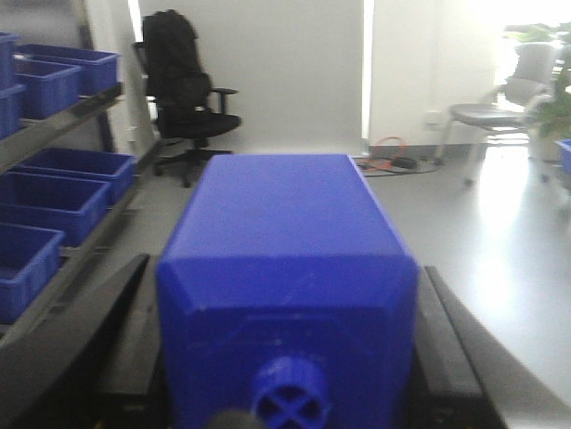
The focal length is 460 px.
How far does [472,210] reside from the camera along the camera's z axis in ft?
8.508

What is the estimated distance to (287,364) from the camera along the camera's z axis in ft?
0.244

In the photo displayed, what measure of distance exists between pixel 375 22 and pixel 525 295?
1992mm

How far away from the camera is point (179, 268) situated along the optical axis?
0.076m

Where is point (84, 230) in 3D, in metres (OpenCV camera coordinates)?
(-0.785, 0.063, 1.787)

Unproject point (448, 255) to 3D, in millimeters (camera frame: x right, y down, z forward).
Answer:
(766, 192, 2184)

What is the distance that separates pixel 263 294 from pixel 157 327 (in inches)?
1.13

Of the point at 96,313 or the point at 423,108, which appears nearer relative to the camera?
the point at 96,313

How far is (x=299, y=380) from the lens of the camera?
0.073 meters

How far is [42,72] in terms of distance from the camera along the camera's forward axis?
1712 mm

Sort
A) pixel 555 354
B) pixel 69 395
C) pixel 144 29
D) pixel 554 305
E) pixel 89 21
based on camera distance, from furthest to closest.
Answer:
pixel 144 29
pixel 89 21
pixel 554 305
pixel 555 354
pixel 69 395

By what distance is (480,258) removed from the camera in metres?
2.144

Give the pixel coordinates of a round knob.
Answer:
(286,408)

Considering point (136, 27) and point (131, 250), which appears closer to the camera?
point (131, 250)

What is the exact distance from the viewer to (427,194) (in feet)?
9.270

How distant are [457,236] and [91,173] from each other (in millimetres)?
1799

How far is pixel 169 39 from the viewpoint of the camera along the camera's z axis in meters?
2.848

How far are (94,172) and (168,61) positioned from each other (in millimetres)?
1014
